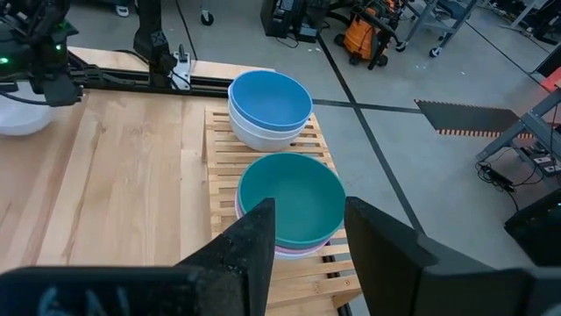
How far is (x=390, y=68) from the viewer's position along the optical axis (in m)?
3.206

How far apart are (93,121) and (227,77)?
414 mm

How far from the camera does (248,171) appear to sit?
0.394 m

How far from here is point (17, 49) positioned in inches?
18.50

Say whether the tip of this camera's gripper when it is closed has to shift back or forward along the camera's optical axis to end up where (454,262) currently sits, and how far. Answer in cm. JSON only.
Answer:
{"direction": "back", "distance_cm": 5.0}

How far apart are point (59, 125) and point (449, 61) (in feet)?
14.106

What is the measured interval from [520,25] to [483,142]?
4766mm

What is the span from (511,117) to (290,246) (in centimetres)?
389.7

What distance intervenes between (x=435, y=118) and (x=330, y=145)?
132.0cm

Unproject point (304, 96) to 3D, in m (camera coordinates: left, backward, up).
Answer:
(-0.043, -0.520, 0.117)

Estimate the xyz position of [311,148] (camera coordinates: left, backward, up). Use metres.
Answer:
(-0.065, -0.608, 0.027)

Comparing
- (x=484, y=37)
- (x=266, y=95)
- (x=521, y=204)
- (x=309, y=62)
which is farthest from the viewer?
(x=484, y=37)

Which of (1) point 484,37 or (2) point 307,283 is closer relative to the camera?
(2) point 307,283

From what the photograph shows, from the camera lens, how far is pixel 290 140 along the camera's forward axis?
50.8cm

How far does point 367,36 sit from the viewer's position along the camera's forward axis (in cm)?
288.6

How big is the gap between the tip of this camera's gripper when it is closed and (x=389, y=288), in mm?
43

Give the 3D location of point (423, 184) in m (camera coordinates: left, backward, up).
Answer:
(-1.076, -2.142, -0.176)

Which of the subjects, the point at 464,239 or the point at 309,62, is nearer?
the point at 464,239

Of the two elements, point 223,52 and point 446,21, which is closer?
point 223,52

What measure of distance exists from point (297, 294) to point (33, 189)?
0.561 metres

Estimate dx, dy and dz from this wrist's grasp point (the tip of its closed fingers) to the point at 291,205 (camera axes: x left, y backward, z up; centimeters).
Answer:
(-0.5, -30.9, -4.6)

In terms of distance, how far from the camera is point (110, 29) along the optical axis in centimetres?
233.9

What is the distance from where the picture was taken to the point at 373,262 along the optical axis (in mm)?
80

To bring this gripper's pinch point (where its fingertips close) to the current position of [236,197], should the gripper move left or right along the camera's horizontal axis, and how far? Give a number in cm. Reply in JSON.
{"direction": "left", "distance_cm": 7.0}

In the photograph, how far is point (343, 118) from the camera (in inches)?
95.01

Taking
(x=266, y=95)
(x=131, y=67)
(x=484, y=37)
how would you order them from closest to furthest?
(x=266, y=95) → (x=131, y=67) → (x=484, y=37)

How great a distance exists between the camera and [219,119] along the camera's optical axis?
586 mm
